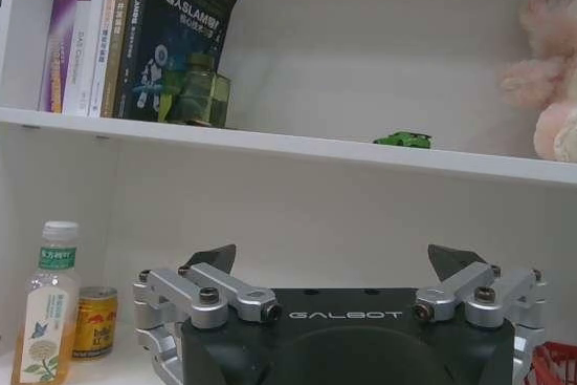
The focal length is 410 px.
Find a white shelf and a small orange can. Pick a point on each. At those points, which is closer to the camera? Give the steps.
White shelf: pixel (320, 150), depth ≈ 42.7 cm
Small orange can: pixel (96, 322), depth ≈ 59.1 cm
Compare the depths: 42.7 < 59.1
Closer: white shelf
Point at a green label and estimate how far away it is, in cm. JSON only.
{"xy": [58, 258], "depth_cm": 52.8}
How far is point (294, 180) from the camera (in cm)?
68.0
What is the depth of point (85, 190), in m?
0.697
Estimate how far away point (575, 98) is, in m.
0.464
